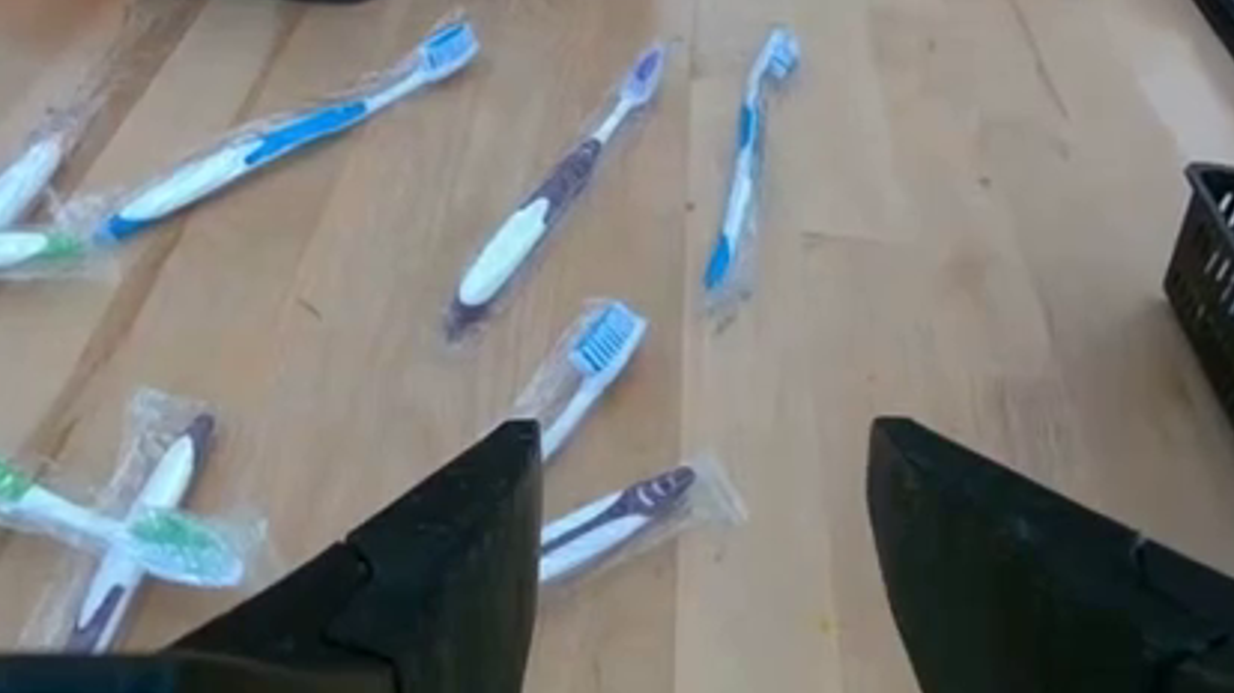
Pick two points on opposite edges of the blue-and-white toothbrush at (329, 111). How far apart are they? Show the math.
Physical size ≈ 17.9 cm
Edge pixels: (98, 231), (472, 37)
Size in the image = √((472 − 98)² + (231 − 37)²) = 421 px
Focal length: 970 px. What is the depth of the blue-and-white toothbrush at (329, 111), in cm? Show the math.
Distance = focal length × physical size / size in the image = 970 × 17.9 / 421 = 41.2 cm
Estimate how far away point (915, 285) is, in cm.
37.5
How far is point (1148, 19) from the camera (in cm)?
54.8
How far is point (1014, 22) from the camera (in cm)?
53.0
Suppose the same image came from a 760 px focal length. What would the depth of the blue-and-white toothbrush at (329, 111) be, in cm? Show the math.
Distance = focal length × physical size / size in the image = 760 × 17.9 / 421 = 32.3 cm
